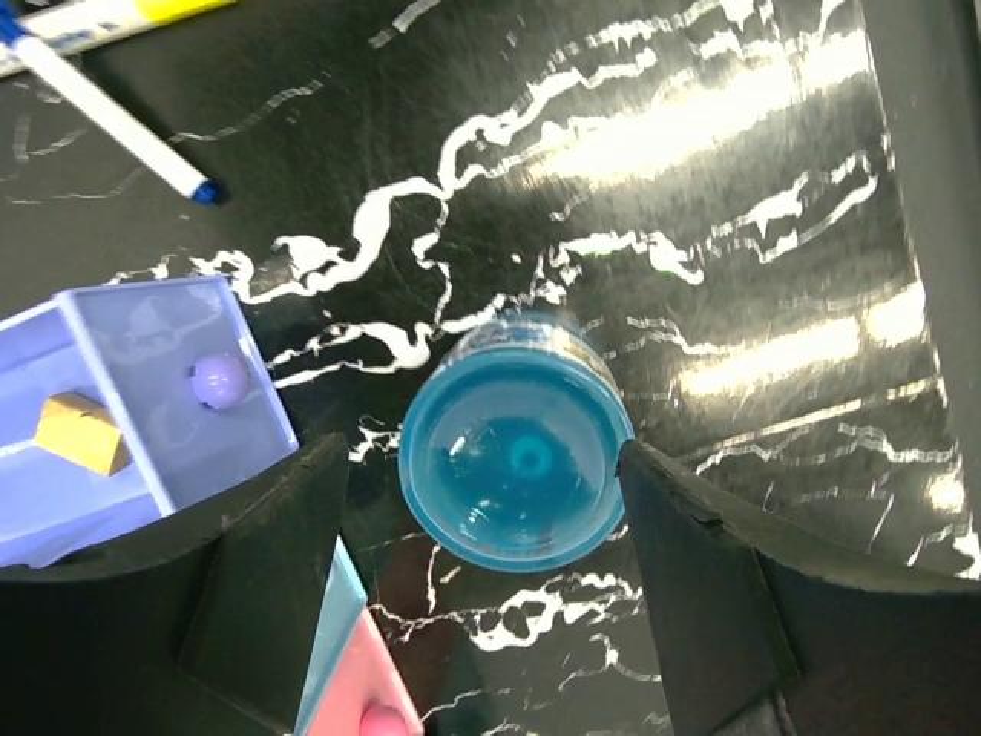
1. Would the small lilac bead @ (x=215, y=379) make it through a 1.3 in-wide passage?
yes
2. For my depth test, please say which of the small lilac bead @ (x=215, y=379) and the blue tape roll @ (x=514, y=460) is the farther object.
The small lilac bead is farther.
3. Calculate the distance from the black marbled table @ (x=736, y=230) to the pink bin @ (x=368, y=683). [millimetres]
The distance is about 225 mm.
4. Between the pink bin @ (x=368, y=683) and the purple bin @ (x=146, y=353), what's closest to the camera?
The purple bin is closer to the camera.
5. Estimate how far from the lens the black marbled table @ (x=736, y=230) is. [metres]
The camera is 0.206 m from the black marbled table @ (x=736, y=230).
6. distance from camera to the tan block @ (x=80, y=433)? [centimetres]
About 23.1 cm from the camera.
